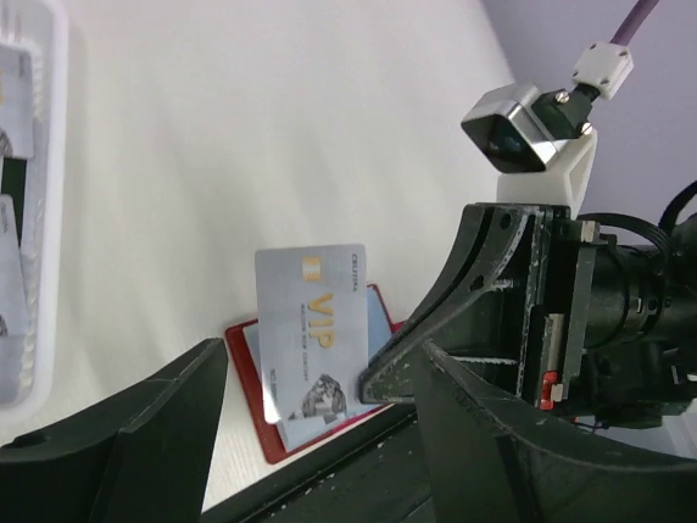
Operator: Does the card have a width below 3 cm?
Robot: No.
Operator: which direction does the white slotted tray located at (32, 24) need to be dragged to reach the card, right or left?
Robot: right
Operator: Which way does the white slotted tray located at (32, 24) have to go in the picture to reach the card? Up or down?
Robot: down
